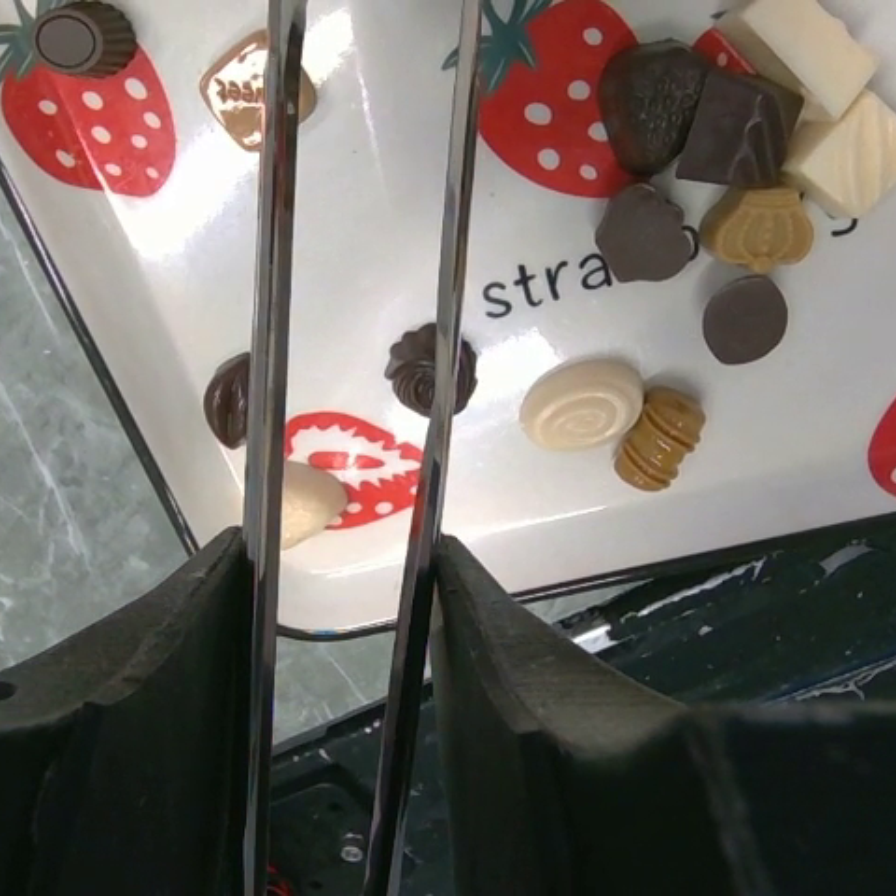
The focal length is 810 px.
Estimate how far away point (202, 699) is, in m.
0.10
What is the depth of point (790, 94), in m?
0.20
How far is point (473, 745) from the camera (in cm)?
8.5
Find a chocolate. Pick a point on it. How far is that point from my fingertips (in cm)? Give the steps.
Where the fingertips would meet: at (343, 547), depth ≈ 14.9 cm
Chocolate: at (650, 84), depth ≈ 20.2 cm
Ahead = object depth − fingertip depth = 20.2 − 14.9 = 5.3 cm
Right of the fingertips ≈ 7.5 cm
Down from the fingertips ≈ -11.0 cm
Distance = √(ahead² + right² + down²) = √(5.3² + 7.5² + (-11.0)²) = 14.3 cm
